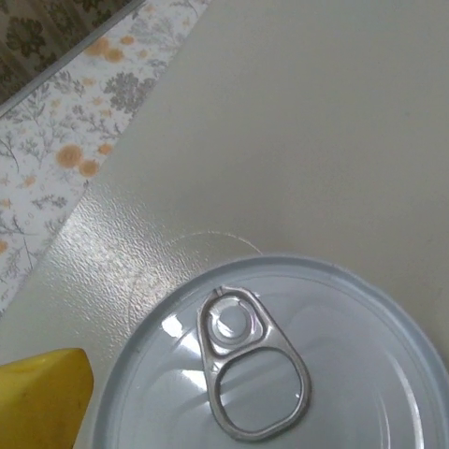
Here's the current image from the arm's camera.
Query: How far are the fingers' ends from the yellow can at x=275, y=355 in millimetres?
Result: 44
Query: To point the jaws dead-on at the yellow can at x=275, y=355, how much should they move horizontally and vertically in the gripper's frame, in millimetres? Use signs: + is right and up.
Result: [2, -29]
